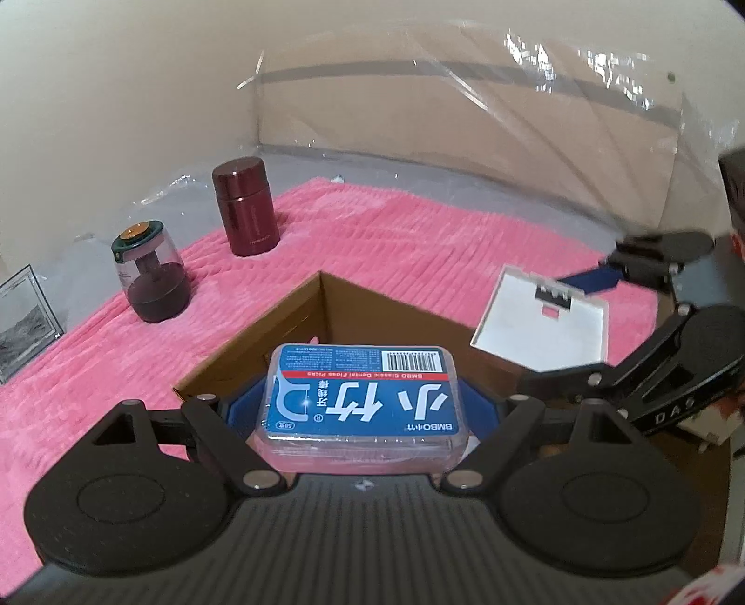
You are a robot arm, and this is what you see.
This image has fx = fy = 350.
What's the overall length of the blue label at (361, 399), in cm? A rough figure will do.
About 7 cm
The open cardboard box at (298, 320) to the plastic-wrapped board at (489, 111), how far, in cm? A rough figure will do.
About 83 cm
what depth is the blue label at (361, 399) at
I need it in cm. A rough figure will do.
About 13 cm
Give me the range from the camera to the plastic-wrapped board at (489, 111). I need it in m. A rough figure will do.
About 0.84 m
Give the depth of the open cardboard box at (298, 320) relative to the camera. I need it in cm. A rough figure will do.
About 39 cm
